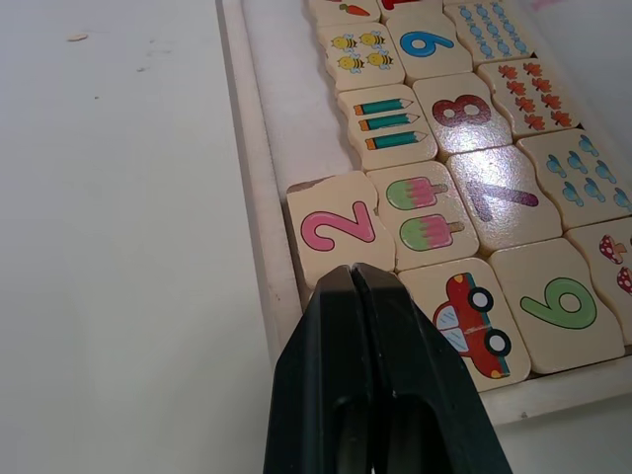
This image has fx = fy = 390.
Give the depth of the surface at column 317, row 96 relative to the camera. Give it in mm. 145 mm
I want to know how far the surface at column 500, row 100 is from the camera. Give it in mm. 143 mm
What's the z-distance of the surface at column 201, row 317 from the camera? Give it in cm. 11.0 cm
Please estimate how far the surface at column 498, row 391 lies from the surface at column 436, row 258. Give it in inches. 1.5 in
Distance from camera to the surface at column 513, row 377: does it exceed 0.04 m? Yes
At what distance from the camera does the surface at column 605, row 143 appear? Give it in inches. 5.4 in
